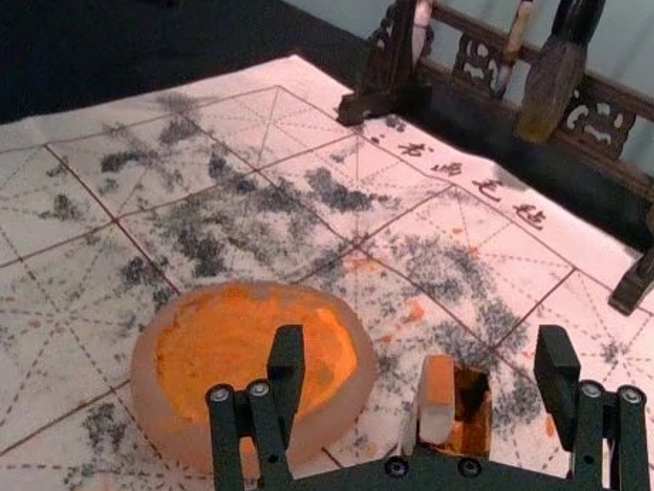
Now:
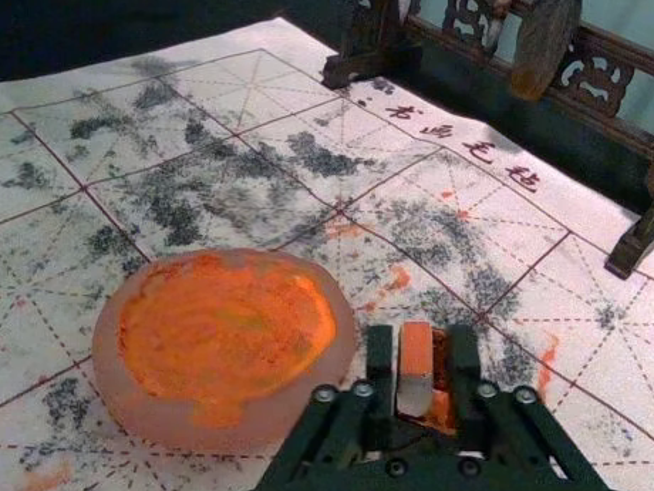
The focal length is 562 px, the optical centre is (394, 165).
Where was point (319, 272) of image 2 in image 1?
[339, 305]
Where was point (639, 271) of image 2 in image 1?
[641, 307]
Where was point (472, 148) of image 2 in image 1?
[481, 186]
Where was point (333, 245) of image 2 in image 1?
[351, 279]
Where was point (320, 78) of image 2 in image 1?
[335, 116]
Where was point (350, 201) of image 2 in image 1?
[366, 236]
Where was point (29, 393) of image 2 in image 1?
[69, 416]
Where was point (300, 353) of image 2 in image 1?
[324, 383]
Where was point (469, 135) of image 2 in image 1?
[478, 173]
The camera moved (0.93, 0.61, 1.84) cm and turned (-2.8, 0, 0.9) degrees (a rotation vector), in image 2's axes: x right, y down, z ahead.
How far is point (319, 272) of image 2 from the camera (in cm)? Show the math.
In image 1: (339, 305)
Lens distortion: small
Without the rotation = (339, 305) rotated by (2.8, 0, -0.9) degrees = (342, 277)
Parallax in x = 342 - 319 = 23 px
Pixels from centre = 342 - 394 = -52 px
Depth = (focal length × move right - pixels from centre × move ahead) / parallax = (562 × 0.93 - (-52) × 1.84) / 23 = (522.66 - (-95.68)) / 23 = 618.34 / 23 = 26.9 cm
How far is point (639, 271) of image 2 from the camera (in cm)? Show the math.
In image 1: (641, 307)
Lens distortion: small
Without the rotation = (641, 307) rotated by (2.8, 0, -0.9) degrees = (640, 274)
Parallax in y = 274 - 271 = 3 px, too small to triangulate
Estimated depth ≈ 31.7 cm
